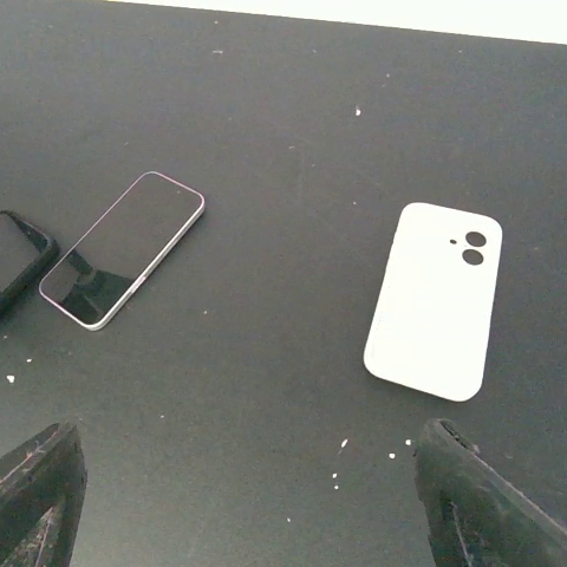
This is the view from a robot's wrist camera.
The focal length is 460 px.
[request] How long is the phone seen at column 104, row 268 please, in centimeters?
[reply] Around 15.2 cm.
